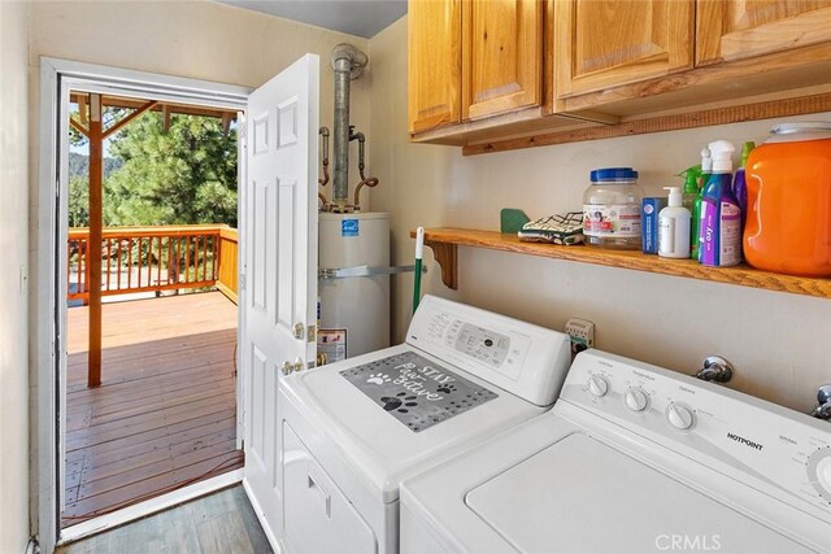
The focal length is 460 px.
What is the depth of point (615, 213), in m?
1.193
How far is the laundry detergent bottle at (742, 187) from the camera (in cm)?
91.7
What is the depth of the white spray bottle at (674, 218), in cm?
99.5
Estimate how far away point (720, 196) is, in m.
0.908
